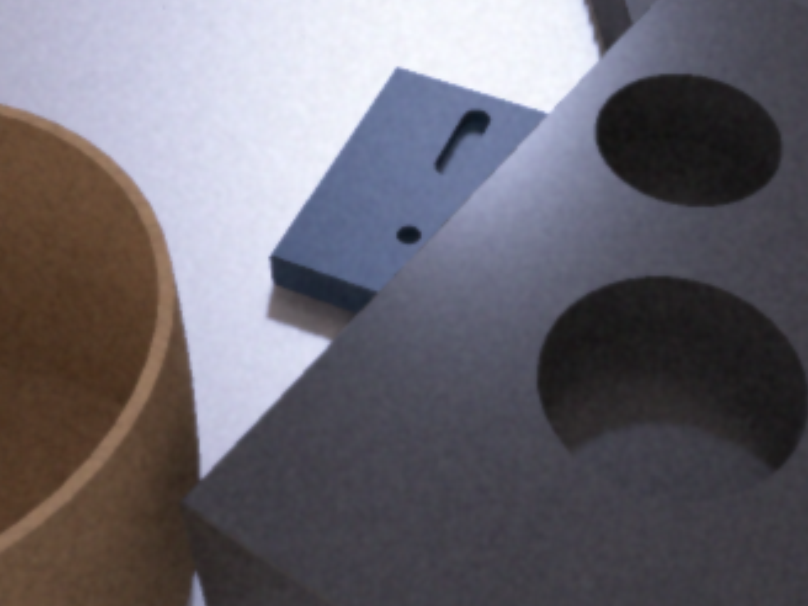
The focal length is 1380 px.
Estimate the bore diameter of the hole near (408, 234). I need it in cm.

0.6

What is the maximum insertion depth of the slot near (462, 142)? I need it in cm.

0.5

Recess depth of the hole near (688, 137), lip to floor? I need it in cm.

1.9

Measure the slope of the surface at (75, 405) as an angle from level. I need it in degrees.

0

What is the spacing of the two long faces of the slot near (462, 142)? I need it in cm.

0.8

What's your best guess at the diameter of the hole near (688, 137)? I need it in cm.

3.8

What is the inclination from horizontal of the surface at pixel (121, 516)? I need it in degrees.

89

